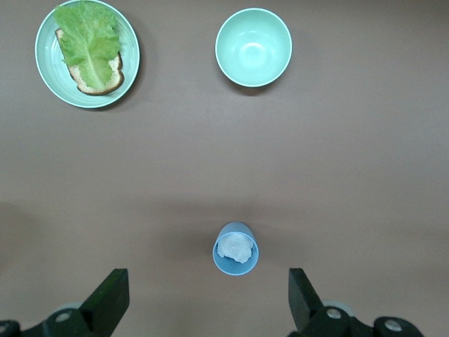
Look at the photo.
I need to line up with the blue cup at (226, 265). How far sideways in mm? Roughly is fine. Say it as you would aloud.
right ten millimetres
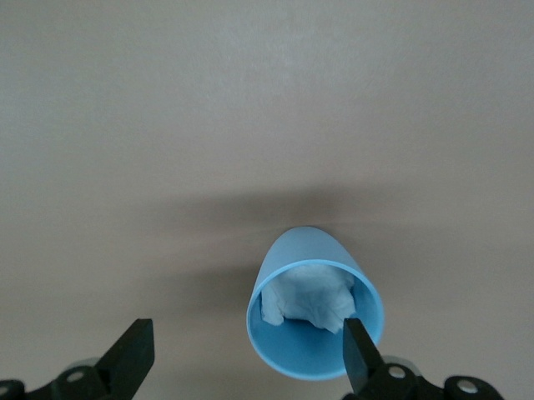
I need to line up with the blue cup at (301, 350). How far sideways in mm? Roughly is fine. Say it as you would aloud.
right thirty-two millimetres
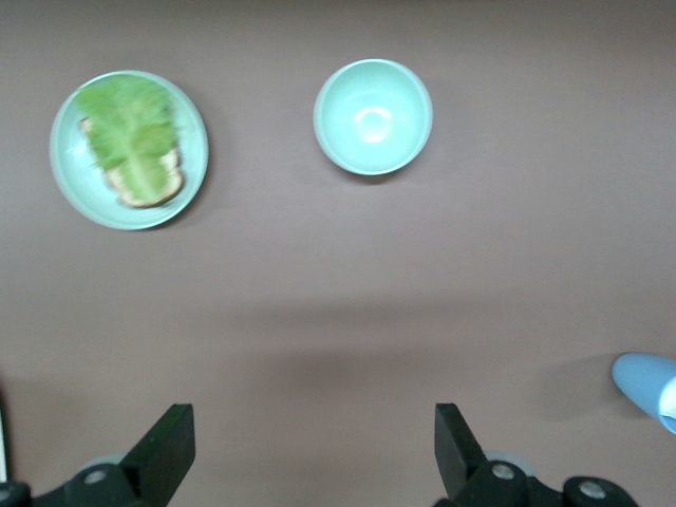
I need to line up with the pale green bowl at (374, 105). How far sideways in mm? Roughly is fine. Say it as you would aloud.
right fifty-two millimetres
